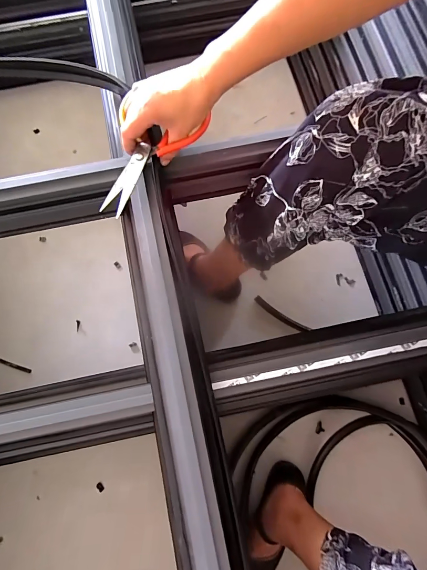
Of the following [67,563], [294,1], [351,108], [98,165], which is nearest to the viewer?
[294,1]

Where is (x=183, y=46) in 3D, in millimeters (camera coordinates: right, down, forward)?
(-95, -729, 952)

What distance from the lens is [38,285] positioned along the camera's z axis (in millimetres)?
786

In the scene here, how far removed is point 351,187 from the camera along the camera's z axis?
0.367 metres

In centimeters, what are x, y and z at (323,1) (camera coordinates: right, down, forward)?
(9.5, -24.6, 28.1)

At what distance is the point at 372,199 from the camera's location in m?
0.375

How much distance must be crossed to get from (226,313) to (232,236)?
27.4 cm

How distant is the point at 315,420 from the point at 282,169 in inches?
23.11

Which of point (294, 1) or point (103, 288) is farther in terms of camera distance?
point (103, 288)

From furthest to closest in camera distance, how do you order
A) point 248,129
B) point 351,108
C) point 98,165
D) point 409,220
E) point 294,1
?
1. point 248,129
2. point 98,165
3. point 409,220
4. point 351,108
5. point 294,1

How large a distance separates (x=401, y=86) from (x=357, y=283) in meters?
0.558

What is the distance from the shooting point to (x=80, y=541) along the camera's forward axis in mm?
706

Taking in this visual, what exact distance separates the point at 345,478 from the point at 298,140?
76.6 centimetres

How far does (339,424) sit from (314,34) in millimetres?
723

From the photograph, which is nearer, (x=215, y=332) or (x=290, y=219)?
(x=290, y=219)

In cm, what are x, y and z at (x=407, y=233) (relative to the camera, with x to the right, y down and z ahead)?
(24.2, -6.4, 41.2)

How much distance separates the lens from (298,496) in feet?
1.974

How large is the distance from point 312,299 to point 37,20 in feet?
3.415

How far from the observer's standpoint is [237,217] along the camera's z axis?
1.809 ft

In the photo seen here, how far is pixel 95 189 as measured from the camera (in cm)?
45.6

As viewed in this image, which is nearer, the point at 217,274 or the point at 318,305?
the point at 217,274

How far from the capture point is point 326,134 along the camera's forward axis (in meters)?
0.356

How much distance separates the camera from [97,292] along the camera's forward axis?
2.608 ft
